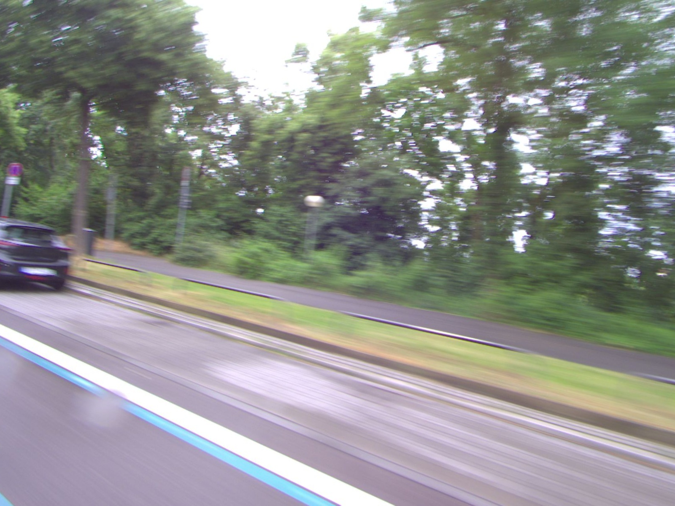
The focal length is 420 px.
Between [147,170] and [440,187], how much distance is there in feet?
78.4

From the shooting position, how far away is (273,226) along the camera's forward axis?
2181 centimetres

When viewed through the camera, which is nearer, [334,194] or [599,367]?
[599,367]

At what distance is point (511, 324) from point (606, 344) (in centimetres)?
210

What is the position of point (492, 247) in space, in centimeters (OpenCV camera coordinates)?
(474, -17, 1256)

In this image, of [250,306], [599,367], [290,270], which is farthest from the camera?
[290,270]

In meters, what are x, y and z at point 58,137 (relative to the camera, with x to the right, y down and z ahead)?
(-19.26, -7.70, 29.82)

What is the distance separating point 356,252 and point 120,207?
13152 mm

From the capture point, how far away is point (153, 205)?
2263 cm

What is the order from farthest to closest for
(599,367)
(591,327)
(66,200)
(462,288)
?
(66,200) → (462,288) → (591,327) → (599,367)

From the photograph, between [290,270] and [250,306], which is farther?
[290,270]

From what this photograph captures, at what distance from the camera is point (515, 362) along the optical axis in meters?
6.18

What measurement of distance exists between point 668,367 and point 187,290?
33.6 ft

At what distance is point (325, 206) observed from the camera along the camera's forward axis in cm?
2136

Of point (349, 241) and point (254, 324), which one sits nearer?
point (254, 324)

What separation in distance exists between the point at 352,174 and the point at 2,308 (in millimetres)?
17524

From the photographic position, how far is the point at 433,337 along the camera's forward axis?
24.5 feet

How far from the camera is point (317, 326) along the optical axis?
7545 millimetres

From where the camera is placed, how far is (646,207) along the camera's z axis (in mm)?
17248

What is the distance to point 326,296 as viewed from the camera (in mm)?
12700

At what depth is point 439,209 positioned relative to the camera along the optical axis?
1286 inches

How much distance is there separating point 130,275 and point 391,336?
815 cm

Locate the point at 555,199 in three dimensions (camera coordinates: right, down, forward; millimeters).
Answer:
(11179, -2665, 21003)
